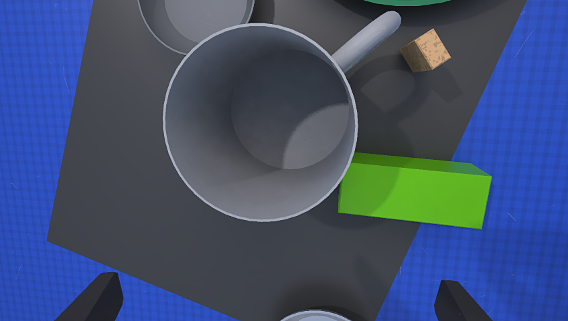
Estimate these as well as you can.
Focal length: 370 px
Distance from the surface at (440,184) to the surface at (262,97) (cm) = 13.8
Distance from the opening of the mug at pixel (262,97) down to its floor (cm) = 10.7
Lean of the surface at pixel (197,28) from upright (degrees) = 90
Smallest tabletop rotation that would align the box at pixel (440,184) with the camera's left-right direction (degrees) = 4
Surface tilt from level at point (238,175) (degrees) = 90
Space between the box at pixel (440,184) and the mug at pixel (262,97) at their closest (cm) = 0.5
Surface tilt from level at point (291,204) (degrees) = 90
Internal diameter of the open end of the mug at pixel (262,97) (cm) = 9.1
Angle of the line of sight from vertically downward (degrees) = 15
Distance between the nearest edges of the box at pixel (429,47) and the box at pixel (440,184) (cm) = 6.1
